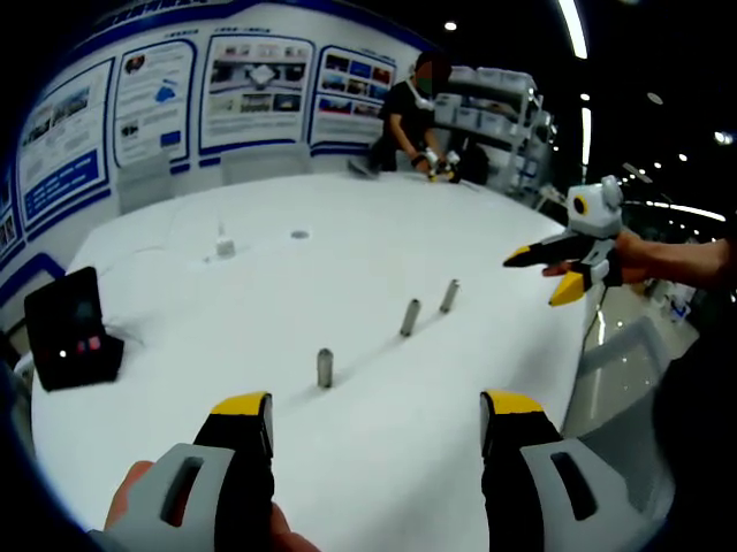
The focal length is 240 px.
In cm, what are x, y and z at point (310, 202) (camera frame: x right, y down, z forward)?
(-18.9, -24.1, 70.1)

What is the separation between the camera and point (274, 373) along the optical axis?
247mm

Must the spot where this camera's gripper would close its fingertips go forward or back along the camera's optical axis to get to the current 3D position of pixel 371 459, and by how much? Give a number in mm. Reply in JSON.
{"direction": "forward", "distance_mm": 70}

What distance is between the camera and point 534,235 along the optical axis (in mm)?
874

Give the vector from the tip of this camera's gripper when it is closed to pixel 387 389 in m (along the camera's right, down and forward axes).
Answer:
(0.013, 0.061, 0.139)

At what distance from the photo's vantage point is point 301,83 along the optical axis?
1542 millimetres

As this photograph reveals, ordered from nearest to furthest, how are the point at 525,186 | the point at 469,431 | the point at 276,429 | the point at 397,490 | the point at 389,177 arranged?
the point at 397,490 < the point at 276,429 < the point at 469,431 < the point at 389,177 < the point at 525,186

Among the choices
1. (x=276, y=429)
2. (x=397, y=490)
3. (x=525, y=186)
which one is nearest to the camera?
(x=397, y=490)

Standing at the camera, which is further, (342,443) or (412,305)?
(412,305)

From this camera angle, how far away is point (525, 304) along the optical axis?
432mm

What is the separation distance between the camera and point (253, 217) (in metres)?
0.57

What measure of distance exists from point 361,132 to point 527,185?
266.8cm

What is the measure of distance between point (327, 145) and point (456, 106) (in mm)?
1503

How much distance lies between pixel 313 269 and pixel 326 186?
578 millimetres

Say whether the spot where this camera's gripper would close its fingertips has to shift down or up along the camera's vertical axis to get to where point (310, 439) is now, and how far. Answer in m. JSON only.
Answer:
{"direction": "down", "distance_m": 0.092}

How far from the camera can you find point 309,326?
314 mm

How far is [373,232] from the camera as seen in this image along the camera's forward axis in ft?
1.90

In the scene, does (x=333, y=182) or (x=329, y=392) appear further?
(x=333, y=182)

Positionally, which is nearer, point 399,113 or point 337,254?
point 337,254

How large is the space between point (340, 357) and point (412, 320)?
102 millimetres

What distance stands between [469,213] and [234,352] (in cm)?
92.7

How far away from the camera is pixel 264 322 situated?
303mm

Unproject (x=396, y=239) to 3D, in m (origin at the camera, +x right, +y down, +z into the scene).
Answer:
(0.057, -0.100, 0.570)

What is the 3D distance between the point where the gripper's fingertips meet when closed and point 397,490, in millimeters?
139

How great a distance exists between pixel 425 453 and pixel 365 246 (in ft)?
1.35

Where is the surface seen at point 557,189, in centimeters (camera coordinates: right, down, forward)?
(423.6, -212.6, 409.7)

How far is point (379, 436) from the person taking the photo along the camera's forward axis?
0.679 ft
